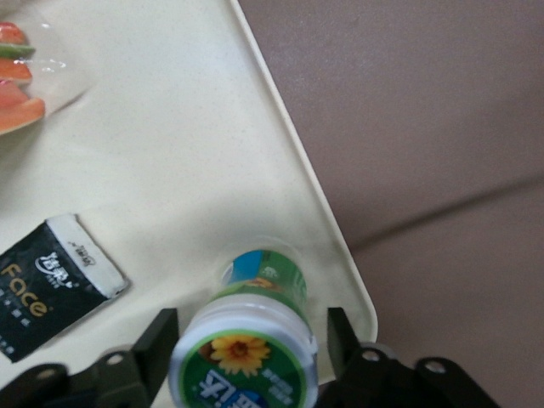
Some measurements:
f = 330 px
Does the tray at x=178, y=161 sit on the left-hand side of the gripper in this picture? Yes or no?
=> Yes.
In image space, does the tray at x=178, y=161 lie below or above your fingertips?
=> Above.
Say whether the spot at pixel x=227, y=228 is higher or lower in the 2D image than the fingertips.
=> Higher.
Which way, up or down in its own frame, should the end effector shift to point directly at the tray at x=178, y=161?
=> up
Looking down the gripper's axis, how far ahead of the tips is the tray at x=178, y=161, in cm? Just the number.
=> 3.9
